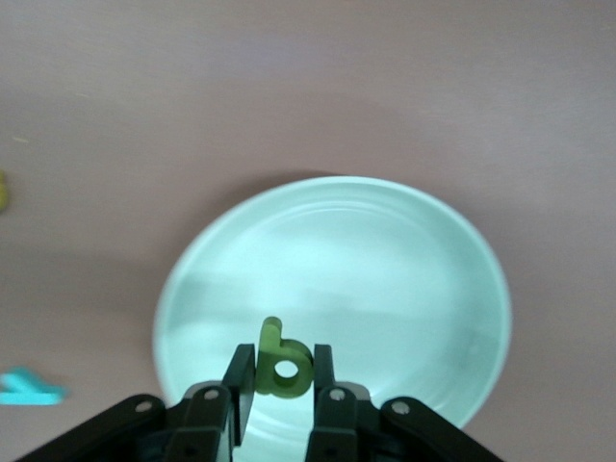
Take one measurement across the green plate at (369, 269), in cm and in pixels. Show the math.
Real size ≈ 18.8 cm
Edge pixels: (167, 281), (509, 309)
Size in pixels = √((509 - 167)² + (309 - 281)²) = 343 px
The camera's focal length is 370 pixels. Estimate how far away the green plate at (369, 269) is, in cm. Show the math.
Distance from the camera = focal length · real size / size in pixels = 370 · 18.8 / 343 = 20.3 cm
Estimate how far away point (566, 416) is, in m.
0.273
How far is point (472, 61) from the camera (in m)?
0.197
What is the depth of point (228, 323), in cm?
22.2
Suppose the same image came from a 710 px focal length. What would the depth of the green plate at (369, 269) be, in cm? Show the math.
Distance from the camera = focal length · real size / size in pixels = 710 · 18.8 / 343 = 38.9 cm
